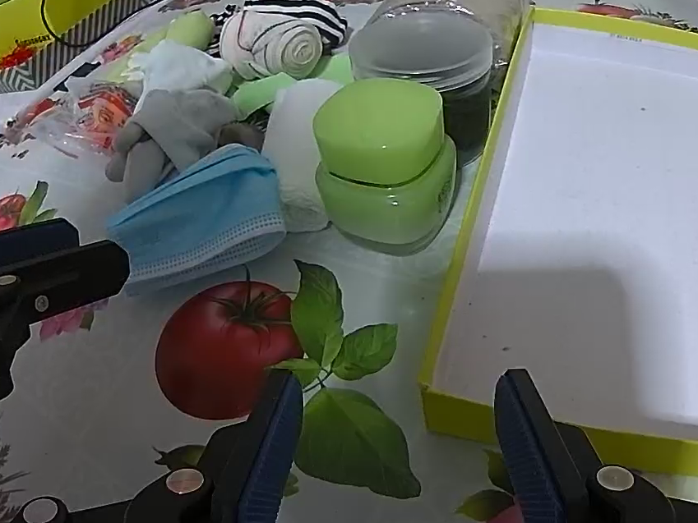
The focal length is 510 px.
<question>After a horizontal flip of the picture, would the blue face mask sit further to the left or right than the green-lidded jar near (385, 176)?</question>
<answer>Right</answer>
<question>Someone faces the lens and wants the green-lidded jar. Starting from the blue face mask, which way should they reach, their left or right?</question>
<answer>Left</answer>
